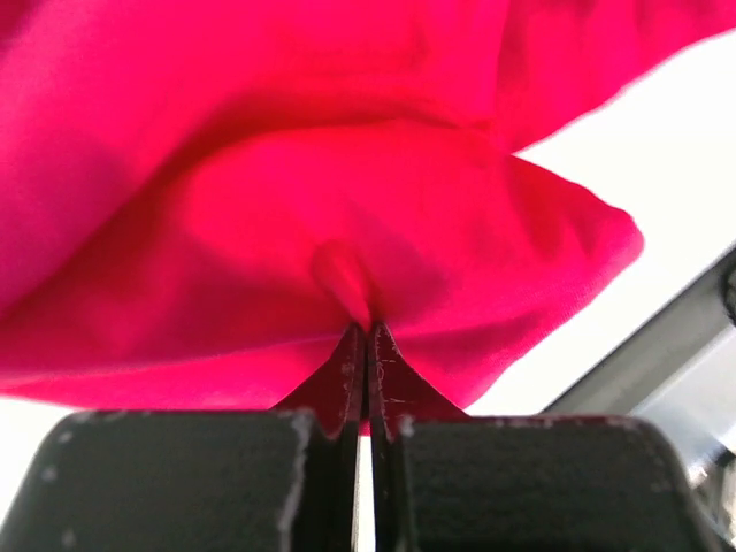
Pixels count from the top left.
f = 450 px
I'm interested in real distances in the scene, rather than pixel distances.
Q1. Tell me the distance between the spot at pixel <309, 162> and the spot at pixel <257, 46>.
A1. 3.6cm

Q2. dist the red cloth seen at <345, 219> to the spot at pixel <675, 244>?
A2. 28.1cm

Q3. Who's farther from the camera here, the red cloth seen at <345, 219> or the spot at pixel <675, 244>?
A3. the spot at pixel <675, 244>

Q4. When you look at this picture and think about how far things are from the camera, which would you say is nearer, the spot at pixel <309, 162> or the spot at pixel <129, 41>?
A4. the spot at pixel <129, 41>

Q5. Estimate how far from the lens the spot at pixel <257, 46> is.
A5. 13.1cm

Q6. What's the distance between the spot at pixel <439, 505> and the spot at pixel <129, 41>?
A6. 13.7cm

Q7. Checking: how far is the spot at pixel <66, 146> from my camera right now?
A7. 12.4cm

